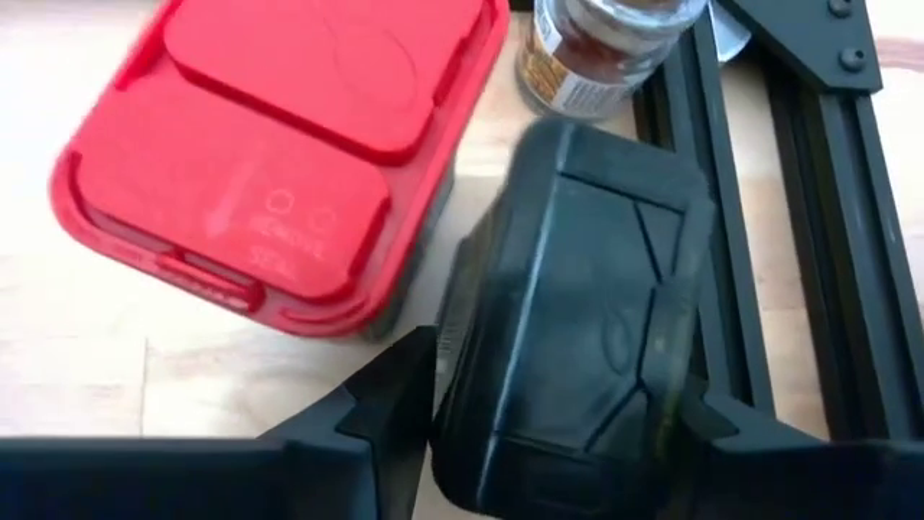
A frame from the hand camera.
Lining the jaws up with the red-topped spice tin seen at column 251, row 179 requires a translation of 39 mm left and 44 mm up.
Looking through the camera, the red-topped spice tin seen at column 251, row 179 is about 62 mm away.
